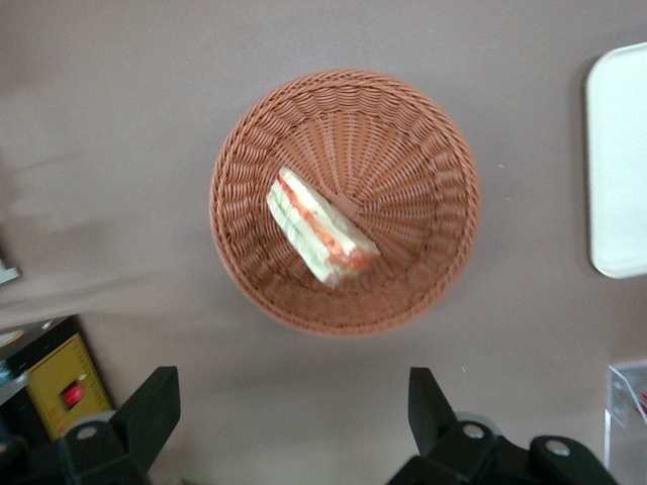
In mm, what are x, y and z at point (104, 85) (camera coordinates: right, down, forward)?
(-253, -185, 444)

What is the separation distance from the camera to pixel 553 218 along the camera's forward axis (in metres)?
0.48

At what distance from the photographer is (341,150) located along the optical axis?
0.45m

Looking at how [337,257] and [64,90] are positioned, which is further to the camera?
[64,90]

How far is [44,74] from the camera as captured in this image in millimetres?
442

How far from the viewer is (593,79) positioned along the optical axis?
42.9cm

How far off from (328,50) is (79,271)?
1.359 feet

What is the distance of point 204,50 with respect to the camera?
0.43 m

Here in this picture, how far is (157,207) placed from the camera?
48.1cm

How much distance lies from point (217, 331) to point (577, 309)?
475mm

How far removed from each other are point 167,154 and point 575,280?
1.741 ft

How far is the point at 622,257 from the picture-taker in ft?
1.59

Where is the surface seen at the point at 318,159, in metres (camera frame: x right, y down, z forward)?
(-0.008, -0.102, 0.453)

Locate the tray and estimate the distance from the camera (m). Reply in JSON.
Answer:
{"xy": [619, 162], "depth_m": 0.454}

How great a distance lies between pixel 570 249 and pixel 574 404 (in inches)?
9.11

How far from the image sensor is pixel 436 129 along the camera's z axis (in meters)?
0.41

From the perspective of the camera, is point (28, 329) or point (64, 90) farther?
point (28, 329)

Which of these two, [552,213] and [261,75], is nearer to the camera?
[261,75]

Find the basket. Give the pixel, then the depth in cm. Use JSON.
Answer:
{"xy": [435, 131], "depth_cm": 41.0}
